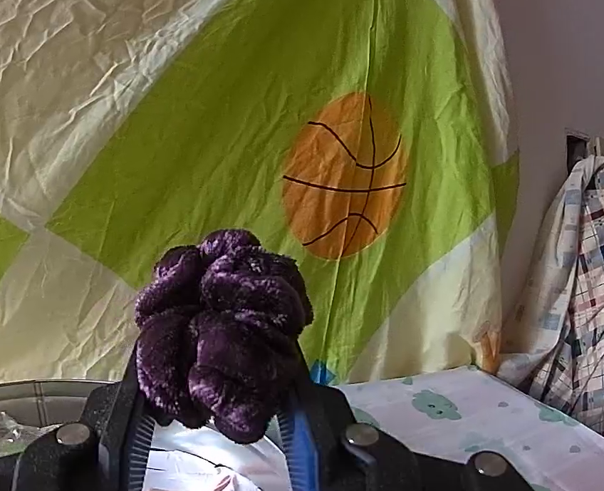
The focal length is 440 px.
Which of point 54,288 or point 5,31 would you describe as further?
point 54,288

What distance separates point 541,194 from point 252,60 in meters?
0.437

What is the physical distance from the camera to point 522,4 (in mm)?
509

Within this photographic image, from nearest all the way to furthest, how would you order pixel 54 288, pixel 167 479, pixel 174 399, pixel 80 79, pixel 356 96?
1. pixel 174 399
2. pixel 167 479
3. pixel 80 79
4. pixel 54 288
5. pixel 356 96

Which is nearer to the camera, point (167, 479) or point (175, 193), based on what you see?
point (167, 479)

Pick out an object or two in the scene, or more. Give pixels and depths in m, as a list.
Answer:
- fuzzy purple scrunchie [223,318]: 0.105 m

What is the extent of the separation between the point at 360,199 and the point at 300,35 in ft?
0.577

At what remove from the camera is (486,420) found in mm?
378

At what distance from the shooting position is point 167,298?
0.110 metres

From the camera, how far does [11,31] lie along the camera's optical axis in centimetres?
29.1

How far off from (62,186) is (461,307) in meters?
0.422

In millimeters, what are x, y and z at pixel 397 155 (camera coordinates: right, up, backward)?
(102, 92, -448)

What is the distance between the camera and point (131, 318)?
0.396m

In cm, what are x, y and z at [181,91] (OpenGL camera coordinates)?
(-10.3, 13.8, -36.3)

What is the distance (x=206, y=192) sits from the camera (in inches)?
15.81

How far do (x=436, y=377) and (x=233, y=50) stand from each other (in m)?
0.415

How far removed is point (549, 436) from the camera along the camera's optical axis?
0.335 metres

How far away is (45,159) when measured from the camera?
0.325 metres
